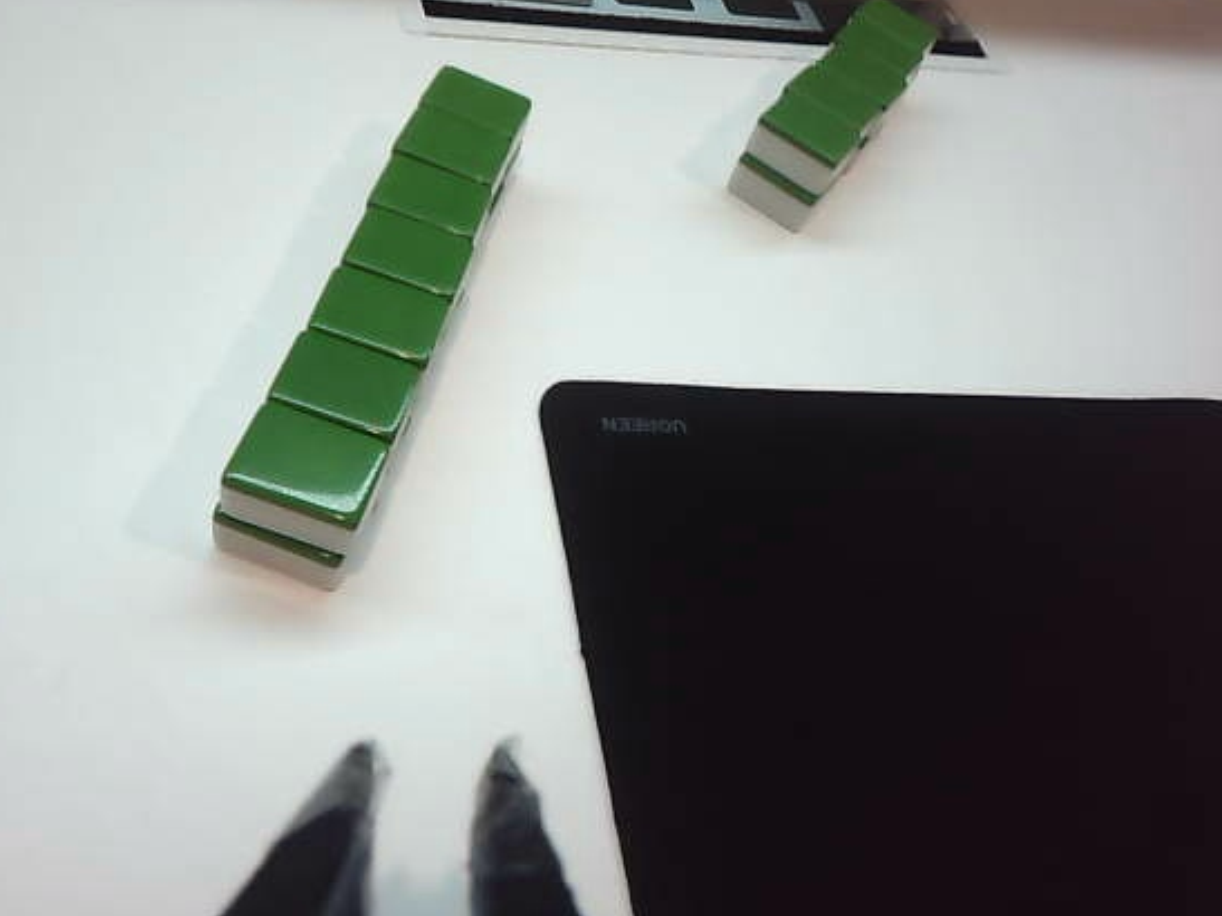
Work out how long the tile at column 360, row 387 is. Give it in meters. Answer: About 0.043 meters
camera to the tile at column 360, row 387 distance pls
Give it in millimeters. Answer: About 333 millimeters
